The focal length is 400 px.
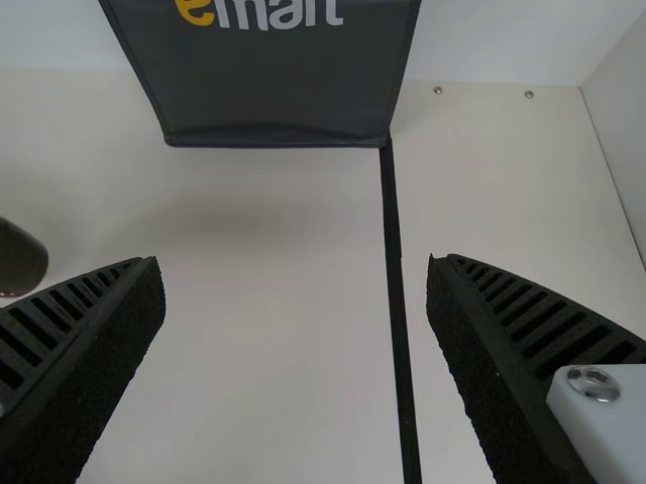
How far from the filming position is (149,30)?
0.372 metres

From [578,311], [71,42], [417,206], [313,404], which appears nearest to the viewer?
[578,311]

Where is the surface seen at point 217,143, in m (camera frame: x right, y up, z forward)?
(-0.140, 0.129, 0.522)

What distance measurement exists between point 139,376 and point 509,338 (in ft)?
1.341

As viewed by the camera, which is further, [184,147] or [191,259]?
[184,147]

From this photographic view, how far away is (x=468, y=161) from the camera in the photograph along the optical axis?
1.760 ft

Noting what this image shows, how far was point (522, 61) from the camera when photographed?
568 millimetres

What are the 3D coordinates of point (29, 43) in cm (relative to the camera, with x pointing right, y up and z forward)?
(-40.6, 27.3, 54.2)

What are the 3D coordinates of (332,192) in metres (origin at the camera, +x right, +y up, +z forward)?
(0.011, 0.063, 0.506)

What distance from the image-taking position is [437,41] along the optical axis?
0.542 m

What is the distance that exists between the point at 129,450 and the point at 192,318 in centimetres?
13.5

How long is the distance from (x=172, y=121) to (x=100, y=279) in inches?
17.58

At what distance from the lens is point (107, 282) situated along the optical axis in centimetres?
10.0

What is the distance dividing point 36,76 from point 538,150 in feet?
2.383

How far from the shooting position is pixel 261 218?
1.591 ft

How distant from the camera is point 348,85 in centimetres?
43.8

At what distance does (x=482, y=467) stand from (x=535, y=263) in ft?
0.778

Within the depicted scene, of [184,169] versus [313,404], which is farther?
[184,169]

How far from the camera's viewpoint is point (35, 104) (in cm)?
54.6

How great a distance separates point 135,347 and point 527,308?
0.306 ft

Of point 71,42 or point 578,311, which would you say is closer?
point 578,311

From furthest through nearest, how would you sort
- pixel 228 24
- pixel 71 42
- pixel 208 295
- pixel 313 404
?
pixel 71 42
pixel 208 295
pixel 313 404
pixel 228 24

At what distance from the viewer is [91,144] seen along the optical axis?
0.521 m
